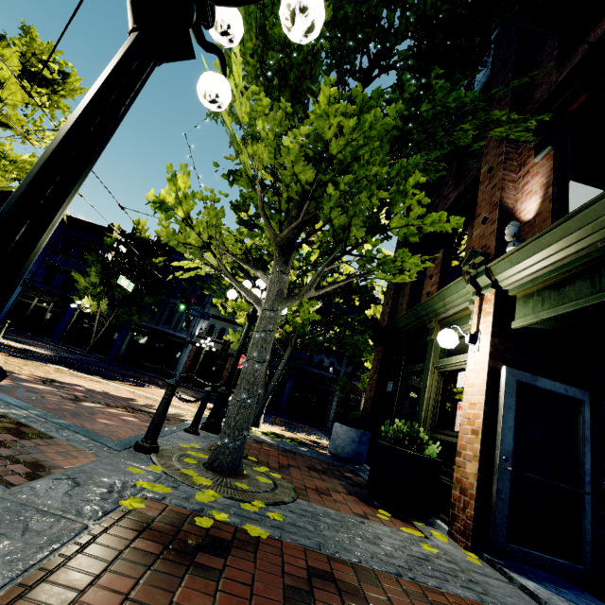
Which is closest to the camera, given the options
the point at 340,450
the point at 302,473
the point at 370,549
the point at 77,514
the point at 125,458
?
the point at 77,514

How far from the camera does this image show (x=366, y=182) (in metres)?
3.50

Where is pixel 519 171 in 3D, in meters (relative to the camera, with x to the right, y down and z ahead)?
(3.73, -2.25, 5.20)

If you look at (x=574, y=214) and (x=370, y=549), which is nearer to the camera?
(x=370, y=549)

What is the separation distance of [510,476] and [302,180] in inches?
169

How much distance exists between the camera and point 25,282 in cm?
2639

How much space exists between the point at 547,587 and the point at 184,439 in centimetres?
480

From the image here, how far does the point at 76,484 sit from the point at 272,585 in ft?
5.38

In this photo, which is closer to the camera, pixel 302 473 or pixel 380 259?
pixel 380 259

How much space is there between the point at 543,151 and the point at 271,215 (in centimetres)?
426

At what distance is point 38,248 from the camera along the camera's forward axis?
1157 mm

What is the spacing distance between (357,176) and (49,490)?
3.85 metres

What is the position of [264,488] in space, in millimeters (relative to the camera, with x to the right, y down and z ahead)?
(-456, 2210, 3600)

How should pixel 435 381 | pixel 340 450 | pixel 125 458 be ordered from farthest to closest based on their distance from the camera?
1. pixel 340 450
2. pixel 435 381
3. pixel 125 458

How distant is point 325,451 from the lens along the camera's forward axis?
9117 millimetres

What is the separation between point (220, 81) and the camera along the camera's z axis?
7.04 feet

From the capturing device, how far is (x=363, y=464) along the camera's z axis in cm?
805

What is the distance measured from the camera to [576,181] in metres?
12.9

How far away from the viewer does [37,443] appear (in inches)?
115

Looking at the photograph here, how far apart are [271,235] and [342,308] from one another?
24.8 metres

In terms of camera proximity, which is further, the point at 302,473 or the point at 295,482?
the point at 302,473

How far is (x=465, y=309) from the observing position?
5477 millimetres

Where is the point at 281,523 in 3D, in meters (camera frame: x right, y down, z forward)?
(-0.19, 2.02, 2.77)
